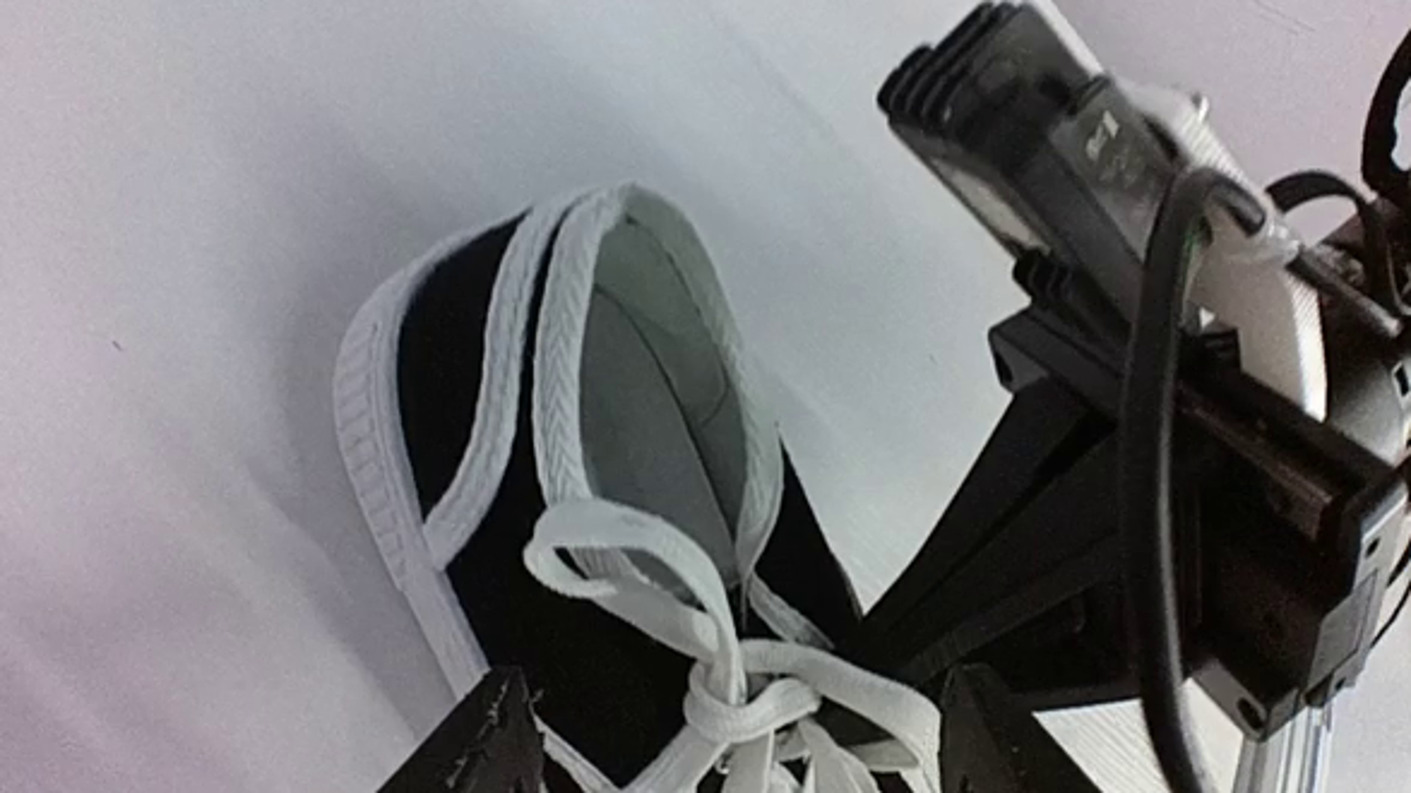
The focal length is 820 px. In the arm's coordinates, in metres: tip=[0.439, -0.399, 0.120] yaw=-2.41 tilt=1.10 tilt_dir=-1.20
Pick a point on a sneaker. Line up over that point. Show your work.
Sneaker: at (580, 493)
Where the gripper would land: (575, 713)
Error right in the image ≈ -0.010 m
Error up in the image ≈ 0.036 m
Image right, in the arm's axes = (cos(yaw), sin(yaw)) = (cos(-2.41), sin(-2.41)) = (-0.744, -0.668)
Image up, in the arm's axes = (-sin(yaw), cos(yaw)) = (0.668, -0.744)
Move = error right × image right + error up × image up = -0.010 × (-0.744, -0.668) + 0.036 × (0.668, -0.744) = (0.031, -0.020) m
Goal = tip + move = (0.439, -0.399) + (0.031, -0.020) = (0.470, -0.419) m
Distance to move = √(0.031² + (-0.020)²) = 0.037 m
Lined up before moving (within 0.02 m)? 0.037 ≥ 0.02, so no
